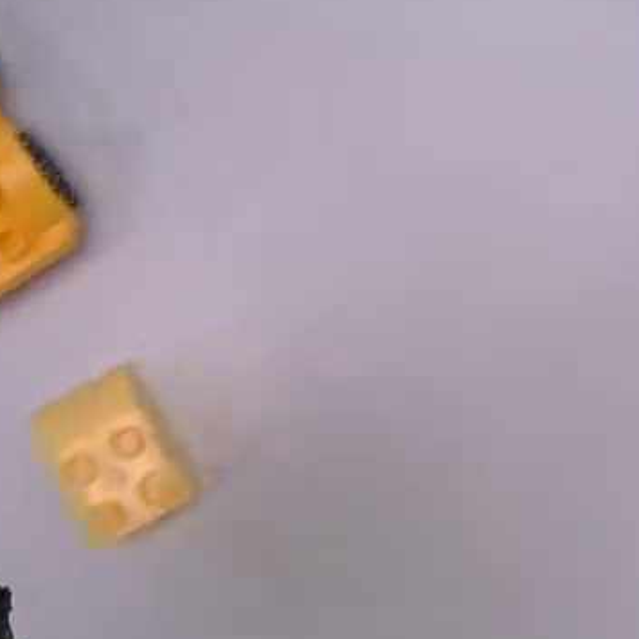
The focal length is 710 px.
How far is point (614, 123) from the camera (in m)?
0.24
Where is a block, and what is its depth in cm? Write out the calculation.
Position in the image: (121, 472)
Opposite edges: (73, 391), (148, 524)
Size in pixels = √((148 − 73)² + (524 − 391)²) = 153 px
Physical size ≈ 4.6 cm
Depth = focal length × physical size / size in pixels = 710 × 4.6 / 153 = 21.3 cm
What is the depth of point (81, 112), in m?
0.23
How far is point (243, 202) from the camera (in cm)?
23.2
